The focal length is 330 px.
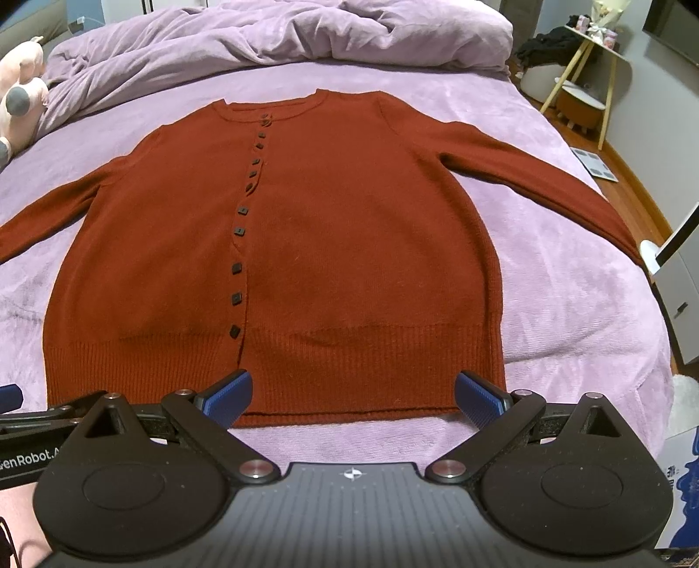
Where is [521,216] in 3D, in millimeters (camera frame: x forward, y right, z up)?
(356, 208, 99)

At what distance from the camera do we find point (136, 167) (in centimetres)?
38.7

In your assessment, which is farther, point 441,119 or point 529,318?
point 441,119

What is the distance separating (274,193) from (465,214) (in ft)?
0.72

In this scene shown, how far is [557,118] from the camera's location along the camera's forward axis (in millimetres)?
1589

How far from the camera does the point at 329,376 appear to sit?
0.861 ft

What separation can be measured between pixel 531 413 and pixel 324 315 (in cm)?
22.3

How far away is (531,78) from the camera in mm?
1653

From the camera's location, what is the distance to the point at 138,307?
27.2 centimetres

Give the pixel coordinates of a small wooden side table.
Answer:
(611,87)

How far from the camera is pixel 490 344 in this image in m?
0.26

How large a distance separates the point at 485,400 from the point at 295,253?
0.818 ft

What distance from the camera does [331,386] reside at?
0.26 metres

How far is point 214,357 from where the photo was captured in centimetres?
26.0

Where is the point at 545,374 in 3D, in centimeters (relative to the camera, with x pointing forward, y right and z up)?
(27.3, 18.8, -7.6)

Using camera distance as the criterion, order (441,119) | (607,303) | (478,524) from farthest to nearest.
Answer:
(441,119), (607,303), (478,524)

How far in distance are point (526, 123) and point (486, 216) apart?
0.33 m

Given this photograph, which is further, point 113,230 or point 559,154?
point 559,154
